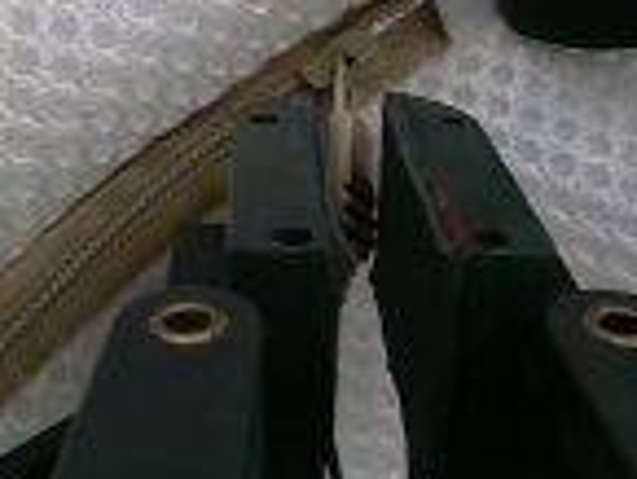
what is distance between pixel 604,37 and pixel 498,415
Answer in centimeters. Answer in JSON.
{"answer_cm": 4.6}
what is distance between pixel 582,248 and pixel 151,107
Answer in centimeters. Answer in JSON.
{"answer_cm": 4.9}
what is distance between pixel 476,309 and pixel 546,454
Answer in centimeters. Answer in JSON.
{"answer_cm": 1.2}
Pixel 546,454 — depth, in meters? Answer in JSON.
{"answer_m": 0.073}
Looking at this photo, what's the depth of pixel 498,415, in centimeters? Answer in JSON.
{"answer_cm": 7.9}
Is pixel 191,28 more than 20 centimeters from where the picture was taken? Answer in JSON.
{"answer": false}
